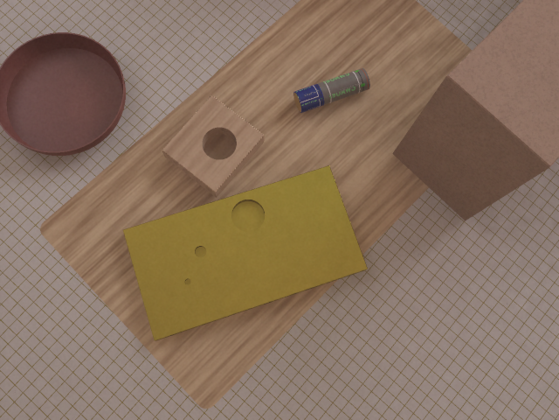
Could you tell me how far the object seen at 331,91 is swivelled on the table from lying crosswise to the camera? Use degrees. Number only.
21
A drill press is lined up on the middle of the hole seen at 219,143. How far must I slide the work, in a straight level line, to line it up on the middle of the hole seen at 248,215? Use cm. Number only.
6.9
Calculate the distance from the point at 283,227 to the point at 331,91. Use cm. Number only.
13.4
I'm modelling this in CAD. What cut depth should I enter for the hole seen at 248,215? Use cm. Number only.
0.6
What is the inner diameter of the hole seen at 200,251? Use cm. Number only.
1.0
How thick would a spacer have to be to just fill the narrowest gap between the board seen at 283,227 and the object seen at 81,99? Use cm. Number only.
8.1
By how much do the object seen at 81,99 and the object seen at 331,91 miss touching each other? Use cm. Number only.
15.5
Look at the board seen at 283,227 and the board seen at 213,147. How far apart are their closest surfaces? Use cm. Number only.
0.5
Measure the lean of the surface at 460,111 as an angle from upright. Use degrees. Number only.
0
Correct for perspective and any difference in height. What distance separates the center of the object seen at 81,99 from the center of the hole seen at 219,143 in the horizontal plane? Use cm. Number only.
15.3
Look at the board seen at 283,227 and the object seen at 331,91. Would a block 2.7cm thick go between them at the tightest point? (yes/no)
yes
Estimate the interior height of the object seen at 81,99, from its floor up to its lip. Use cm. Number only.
1.9
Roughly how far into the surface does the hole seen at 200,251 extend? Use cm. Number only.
0.4
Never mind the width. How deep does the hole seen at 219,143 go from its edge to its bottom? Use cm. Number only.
1.7
